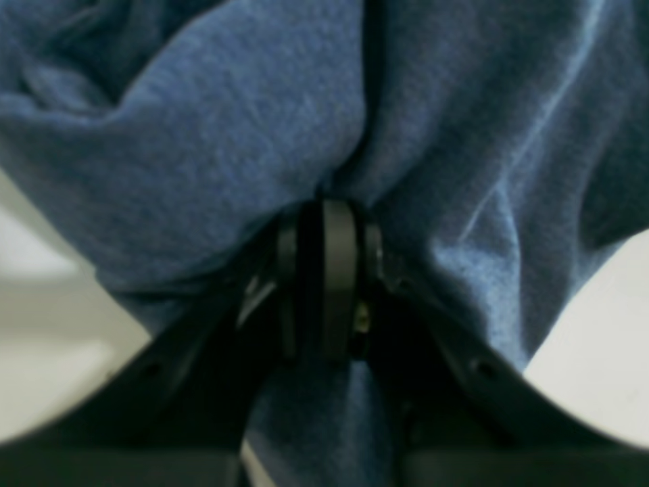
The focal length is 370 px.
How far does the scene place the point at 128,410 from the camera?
5.3 cm

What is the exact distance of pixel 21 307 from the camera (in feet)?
0.345

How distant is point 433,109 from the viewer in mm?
103

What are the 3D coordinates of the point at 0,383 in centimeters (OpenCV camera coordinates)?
(-9.5, 4.1, 10.5)

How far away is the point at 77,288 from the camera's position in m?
0.109

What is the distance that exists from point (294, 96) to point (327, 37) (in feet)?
0.057

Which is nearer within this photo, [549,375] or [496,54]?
[496,54]

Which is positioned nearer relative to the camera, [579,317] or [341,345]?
[341,345]

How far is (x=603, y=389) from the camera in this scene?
159 mm

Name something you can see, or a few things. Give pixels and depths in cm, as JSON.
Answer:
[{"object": "t-shirt", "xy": [208, 136], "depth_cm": 8.7}]

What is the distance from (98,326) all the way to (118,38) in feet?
0.267

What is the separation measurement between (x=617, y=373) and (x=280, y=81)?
0.604 ft

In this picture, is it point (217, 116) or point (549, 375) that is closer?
point (217, 116)

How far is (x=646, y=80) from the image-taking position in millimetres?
119

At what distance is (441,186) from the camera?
0.106 metres

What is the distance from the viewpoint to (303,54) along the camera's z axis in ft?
0.302

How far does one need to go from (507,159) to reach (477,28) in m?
0.036

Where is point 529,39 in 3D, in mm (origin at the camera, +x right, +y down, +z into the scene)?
(55, -55, 98)
